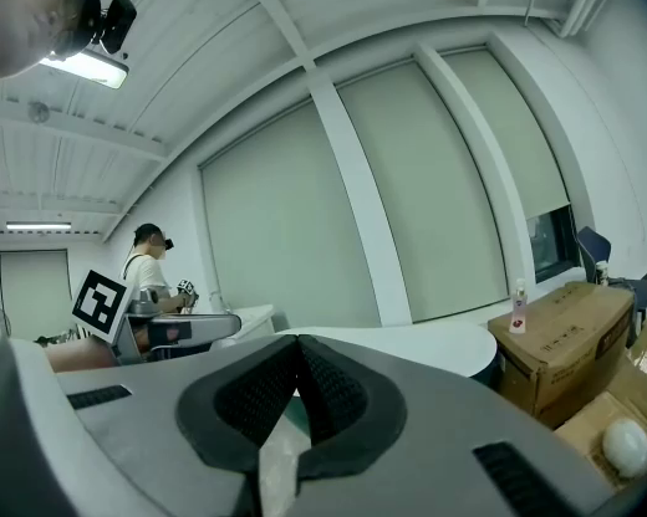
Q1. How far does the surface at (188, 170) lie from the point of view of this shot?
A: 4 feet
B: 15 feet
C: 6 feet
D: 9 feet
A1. C: 6 feet

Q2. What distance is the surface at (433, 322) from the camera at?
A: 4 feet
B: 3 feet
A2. A: 4 feet

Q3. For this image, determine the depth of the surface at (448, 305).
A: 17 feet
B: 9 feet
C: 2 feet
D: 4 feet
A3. D: 4 feet

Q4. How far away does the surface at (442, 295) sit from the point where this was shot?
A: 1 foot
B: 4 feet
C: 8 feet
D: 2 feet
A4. B: 4 feet

